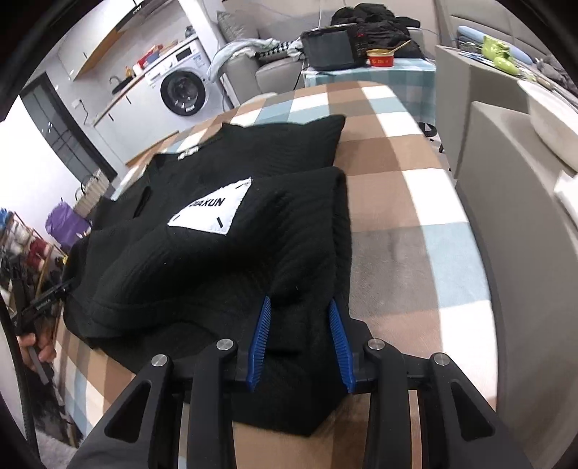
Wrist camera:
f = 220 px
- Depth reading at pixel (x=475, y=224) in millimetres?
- Close to 203mm.
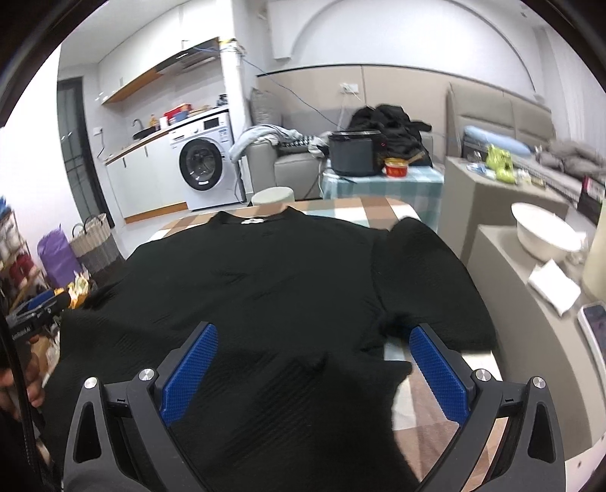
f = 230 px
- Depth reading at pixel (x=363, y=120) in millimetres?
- Close to 1982mm.
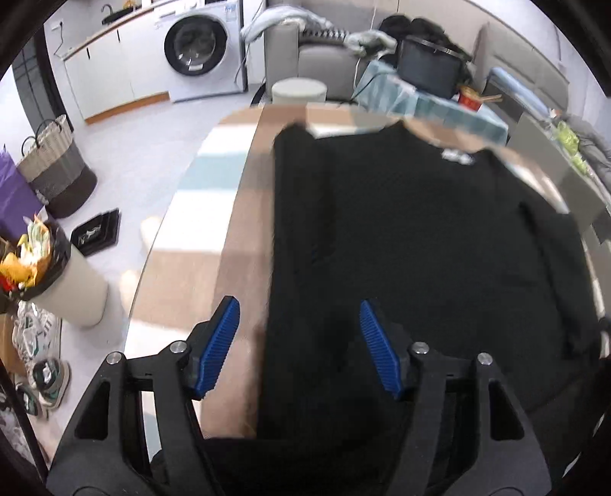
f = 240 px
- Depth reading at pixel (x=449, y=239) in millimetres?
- Close to 198mm.
